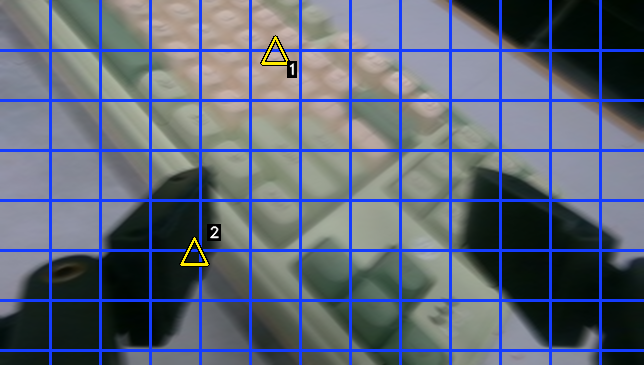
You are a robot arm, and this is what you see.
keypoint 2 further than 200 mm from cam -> No.
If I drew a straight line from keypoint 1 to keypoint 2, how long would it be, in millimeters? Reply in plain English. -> About 134 mm apart.
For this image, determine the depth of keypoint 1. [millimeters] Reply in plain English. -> It's about 186 mm away.
